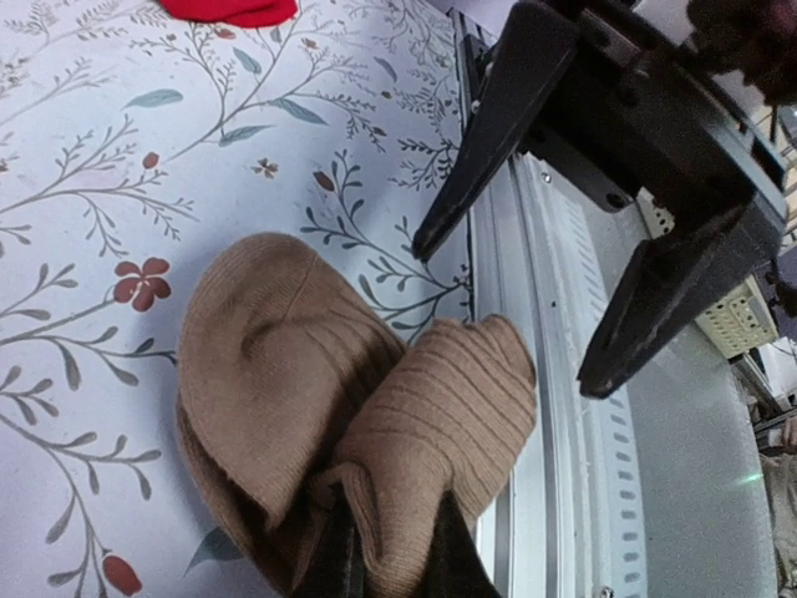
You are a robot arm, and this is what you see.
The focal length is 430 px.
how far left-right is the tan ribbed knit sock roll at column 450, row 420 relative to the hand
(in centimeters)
right: 1.2 cm
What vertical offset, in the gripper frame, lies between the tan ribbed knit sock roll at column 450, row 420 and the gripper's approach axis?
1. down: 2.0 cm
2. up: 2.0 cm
2.
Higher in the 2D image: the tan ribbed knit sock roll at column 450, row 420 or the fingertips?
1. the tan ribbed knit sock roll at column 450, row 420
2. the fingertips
1.
